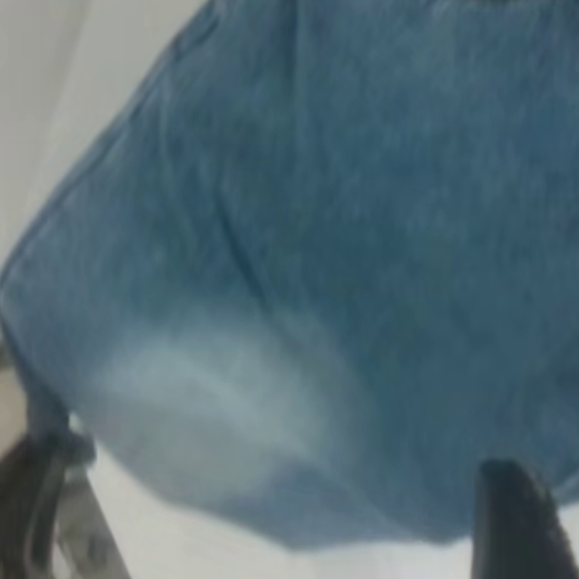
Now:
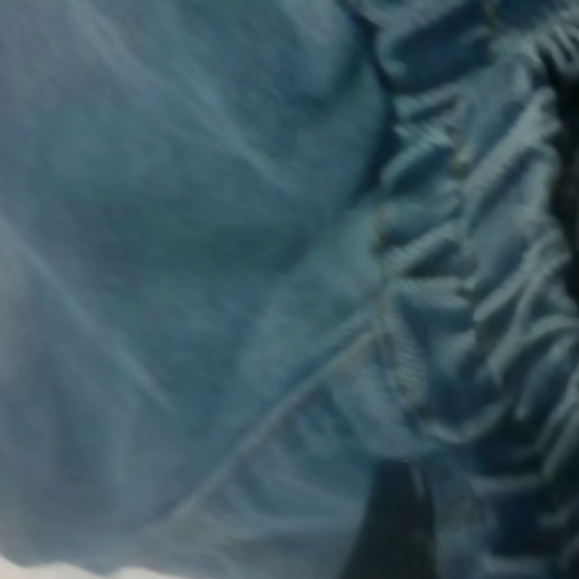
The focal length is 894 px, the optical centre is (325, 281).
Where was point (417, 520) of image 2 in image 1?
on the gripper
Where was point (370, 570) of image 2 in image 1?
on the gripper
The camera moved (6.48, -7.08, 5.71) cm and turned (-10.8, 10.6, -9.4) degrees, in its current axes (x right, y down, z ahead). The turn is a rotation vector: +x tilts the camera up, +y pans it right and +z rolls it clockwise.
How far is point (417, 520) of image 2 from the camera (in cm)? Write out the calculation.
Same point in image 1: it moves with the camera, so can't triangulate
Depth by eye ≈ 10.5 cm
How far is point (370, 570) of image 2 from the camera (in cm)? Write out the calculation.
Same point in image 1: it moves with the camera, so can't triangulate
Depth by eye ≈ 9.6 cm
